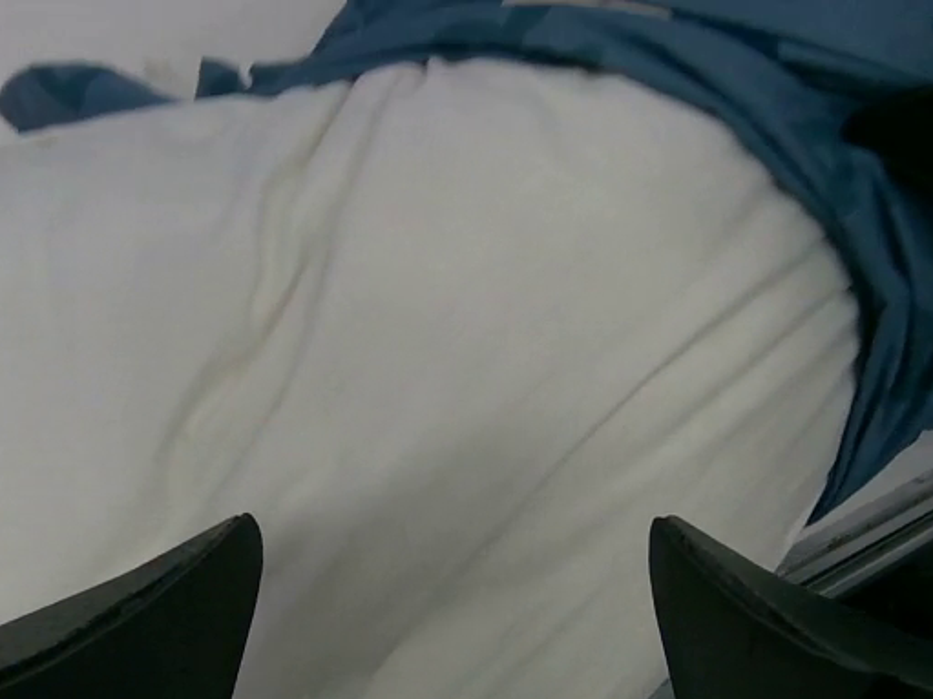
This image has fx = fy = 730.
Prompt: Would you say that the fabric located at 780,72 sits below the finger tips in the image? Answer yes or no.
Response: No

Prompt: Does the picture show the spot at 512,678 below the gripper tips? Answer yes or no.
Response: Yes

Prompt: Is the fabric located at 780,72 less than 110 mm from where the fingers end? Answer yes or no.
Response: No

